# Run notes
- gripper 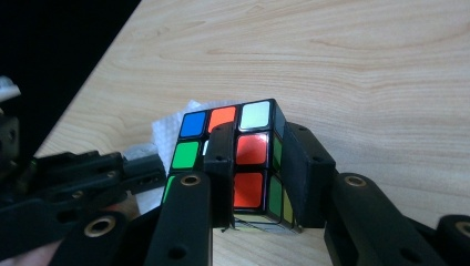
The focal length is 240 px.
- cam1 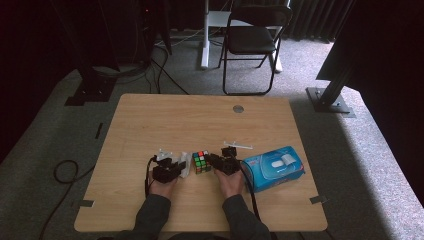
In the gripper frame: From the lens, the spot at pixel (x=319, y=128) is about 15.9 cm away.
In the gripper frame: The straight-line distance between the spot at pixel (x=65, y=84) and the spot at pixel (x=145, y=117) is 32.7 cm.
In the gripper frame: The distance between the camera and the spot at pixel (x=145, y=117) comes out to 26.9 cm.
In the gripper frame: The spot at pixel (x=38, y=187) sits 15.2 cm from the camera.
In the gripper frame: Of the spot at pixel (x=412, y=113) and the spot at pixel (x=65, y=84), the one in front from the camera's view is the spot at pixel (x=412, y=113).
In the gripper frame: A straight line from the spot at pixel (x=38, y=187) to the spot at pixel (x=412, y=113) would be 23.1 cm long.
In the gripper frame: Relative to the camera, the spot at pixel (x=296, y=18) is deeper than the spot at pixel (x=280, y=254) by 8.8 cm.
